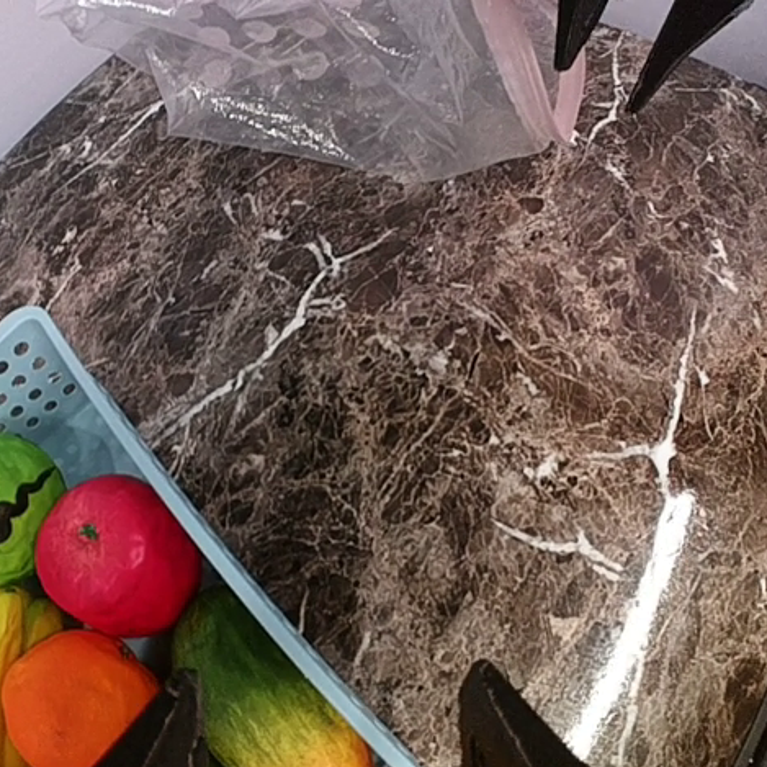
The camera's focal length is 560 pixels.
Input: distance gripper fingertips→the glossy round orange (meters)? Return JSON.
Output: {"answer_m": 0.149}
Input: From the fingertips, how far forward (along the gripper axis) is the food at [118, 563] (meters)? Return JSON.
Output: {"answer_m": 0.098}
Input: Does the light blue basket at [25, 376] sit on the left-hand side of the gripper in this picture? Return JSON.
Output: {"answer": true}
